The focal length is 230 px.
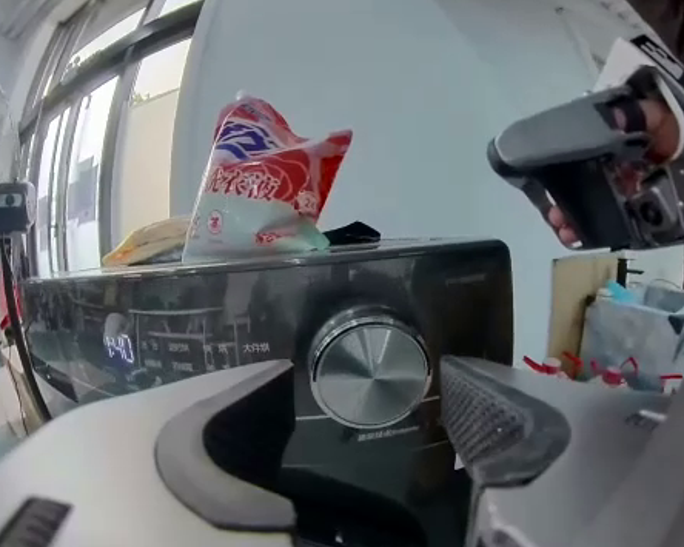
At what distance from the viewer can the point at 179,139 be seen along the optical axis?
897mm

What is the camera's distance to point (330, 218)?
0.91 meters

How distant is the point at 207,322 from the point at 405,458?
0.510 feet

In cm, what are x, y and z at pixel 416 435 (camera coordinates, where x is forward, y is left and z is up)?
(13.4, -4.6, -10.9)

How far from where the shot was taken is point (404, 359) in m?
0.11

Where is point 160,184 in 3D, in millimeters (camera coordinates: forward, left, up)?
(1279, 1198, 551)

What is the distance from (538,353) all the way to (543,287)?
36.2 cm

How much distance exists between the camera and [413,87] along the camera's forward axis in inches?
31.43

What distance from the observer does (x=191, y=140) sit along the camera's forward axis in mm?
896

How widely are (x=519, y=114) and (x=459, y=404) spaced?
1.34 metres

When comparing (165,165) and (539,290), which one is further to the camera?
(165,165)

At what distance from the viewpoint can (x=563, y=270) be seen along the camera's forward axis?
2.951 feet

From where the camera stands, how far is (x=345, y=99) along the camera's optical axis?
2.716 feet

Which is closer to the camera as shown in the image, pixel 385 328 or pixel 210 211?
pixel 385 328

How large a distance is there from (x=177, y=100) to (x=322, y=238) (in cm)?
129.8

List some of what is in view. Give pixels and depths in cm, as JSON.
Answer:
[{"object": "washing machine", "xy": [174, 325], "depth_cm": 13.1}, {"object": "silver dial", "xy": [368, 369], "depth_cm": 11.3}]

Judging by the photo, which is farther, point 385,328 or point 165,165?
point 165,165

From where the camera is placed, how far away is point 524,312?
91.4cm
